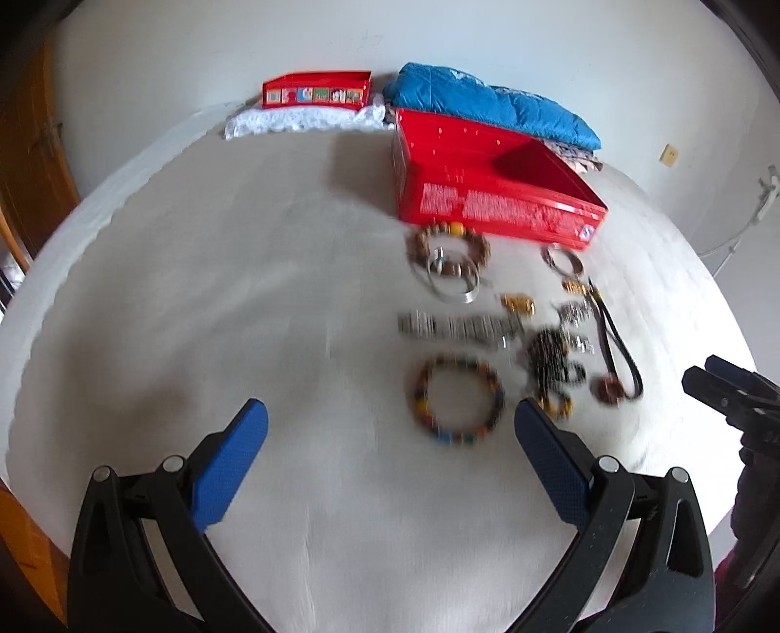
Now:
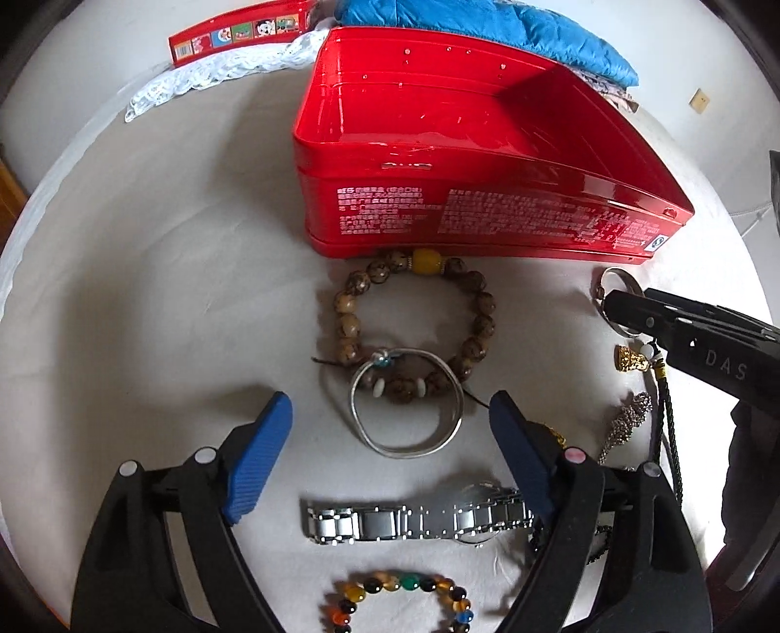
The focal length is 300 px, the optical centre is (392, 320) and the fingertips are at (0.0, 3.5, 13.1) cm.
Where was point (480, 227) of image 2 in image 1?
[482, 214]
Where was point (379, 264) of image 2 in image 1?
[436, 225]
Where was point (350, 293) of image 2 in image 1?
[423, 233]
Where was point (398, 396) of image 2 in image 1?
[448, 275]
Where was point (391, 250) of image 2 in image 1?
[441, 220]
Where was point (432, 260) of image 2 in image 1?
[459, 227]
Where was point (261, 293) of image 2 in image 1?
[377, 230]
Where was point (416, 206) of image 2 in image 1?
[454, 199]
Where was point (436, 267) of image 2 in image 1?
[461, 231]
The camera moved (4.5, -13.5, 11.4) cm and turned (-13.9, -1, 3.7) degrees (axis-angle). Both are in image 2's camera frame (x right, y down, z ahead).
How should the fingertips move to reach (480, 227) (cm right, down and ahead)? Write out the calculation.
In image 1: (482, 214)
Lens distortion: too large to triangulate
Estimated depth: about 13.2 cm
Right of the camera: about 4.2 cm
Down from the camera: about -4.4 cm
Offset = (right, down, depth) - fingertips = (4.2, -4.4, 13.2) - (0.0, 3.5, 13.1) = (4.2, -7.9, 0.1) cm
Would closing now pinch that exact spot? no
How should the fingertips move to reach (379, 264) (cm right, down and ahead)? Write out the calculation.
In image 1: (436, 225)
Lens distortion: small
Without the rotation = (436, 225) rotated by (13.9, 1, -3.7) degrees = (437, 133)
Shift in y = 133 - 264 = -131 px
Pixels from centre = 133 - 320 = -187 px
Depth = (focal length * move down - pixels from centre * move ahead) / shift = (300 * (-13.5) - (-187) * 11.4) / (-131) = (-4050 - (-2131.8)) / (-131) = -1918.2 / (-131) = 14.6 cm
Right of the camera = (x - centre x) * depth / focal length = (379 - 392) * 14.6 / 300 = -0.6 cm
Down from the camera = (y - centre y) * depth / focal length = (264 - 320) * 14.6 / 300 = -2.7 cm
Offset = (right, down, depth) - fingertips = (-0.6, -2.7, 14.6) - (0.0, 3.5, 13.1) = (-0.6, -6.2, 1.5) cm
Would closing now pinch that exact spot? no
